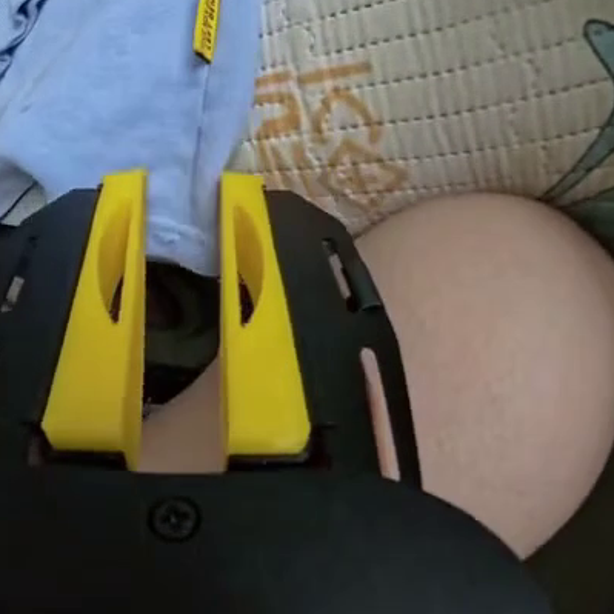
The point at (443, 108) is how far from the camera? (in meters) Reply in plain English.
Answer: The point at (443, 108) lies at roughly 0.133 meters from the camera.
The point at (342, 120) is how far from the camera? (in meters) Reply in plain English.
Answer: The point at (342, 120) lies at roughly 0.147 meters from the camera.
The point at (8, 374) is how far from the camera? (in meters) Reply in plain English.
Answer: The point at (8, 374) lies at roughly 0.063 meters from the camera.
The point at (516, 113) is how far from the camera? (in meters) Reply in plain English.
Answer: The point at (516, 113) lies at roughly 0.125 meters from the camera.
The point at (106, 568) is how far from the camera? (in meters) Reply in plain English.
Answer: The point at (106, 568) lies at roughly 0.045 meters from the camera.
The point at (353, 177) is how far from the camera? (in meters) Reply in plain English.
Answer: The point at (353, 177) lies at roughly 0.159 meters from the camera.
